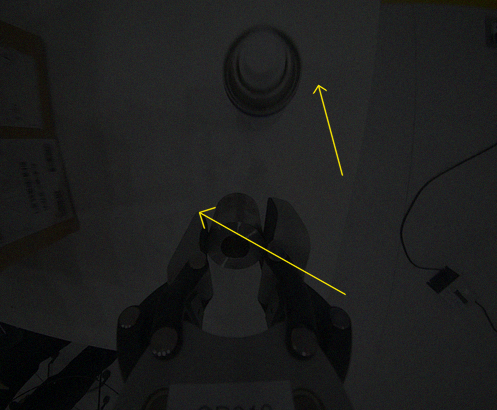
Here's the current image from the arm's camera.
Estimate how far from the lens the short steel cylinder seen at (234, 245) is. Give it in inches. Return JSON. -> {"value_in": 4.4}
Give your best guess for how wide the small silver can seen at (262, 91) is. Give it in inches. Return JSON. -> {"value_in": 1.7}
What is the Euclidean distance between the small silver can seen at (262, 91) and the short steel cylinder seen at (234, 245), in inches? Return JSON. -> {"value_in": 3.5}
